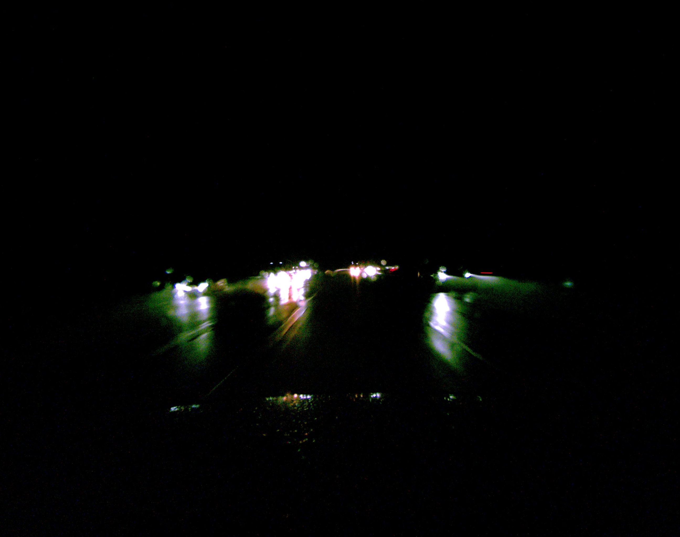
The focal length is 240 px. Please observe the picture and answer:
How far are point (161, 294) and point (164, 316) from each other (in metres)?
13.9

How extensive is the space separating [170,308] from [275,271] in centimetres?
3424

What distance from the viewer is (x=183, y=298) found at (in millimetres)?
16766

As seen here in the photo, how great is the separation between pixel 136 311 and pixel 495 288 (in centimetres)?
2167

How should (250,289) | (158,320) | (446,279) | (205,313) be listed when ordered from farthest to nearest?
(250,289), (446,279), (205,313), (158,320)

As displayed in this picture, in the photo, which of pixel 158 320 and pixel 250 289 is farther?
pixel 250 289

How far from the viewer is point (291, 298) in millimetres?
13534

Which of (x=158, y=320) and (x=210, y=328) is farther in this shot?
(x=158, y=320)

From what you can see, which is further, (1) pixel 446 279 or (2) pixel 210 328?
(1) pixel 446 279

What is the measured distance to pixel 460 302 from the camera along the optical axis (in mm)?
10887

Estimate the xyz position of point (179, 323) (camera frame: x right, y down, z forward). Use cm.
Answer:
(-539, 174, 797)

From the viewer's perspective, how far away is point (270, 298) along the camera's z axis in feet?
45.5

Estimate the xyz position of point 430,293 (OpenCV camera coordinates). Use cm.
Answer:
(561, 137, 1496)

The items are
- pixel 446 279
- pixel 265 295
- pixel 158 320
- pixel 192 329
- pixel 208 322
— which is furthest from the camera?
pixel 446 279

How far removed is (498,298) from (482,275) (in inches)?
372

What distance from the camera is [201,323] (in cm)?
779

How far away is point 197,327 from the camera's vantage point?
724 centimetres

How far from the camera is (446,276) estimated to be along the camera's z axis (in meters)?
18.4

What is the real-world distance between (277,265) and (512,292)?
40.7 m

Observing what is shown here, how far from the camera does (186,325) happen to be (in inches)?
301

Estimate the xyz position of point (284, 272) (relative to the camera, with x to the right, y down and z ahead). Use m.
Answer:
(-11.03, 0.26, 46.31)

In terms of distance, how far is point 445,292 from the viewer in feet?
49.2

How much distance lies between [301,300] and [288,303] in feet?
3.64
